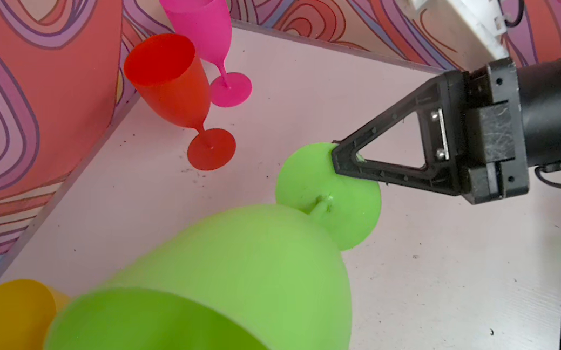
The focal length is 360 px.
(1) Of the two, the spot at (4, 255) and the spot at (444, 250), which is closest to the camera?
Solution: spot at (444, 250)
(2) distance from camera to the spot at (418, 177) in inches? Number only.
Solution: 8.3
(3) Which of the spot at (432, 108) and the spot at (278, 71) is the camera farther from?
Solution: spot at (278, 71)
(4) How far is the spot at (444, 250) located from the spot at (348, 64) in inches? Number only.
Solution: 14.0
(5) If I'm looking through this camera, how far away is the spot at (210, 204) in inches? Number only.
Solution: 21.8
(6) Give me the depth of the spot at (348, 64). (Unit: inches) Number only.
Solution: 25.5
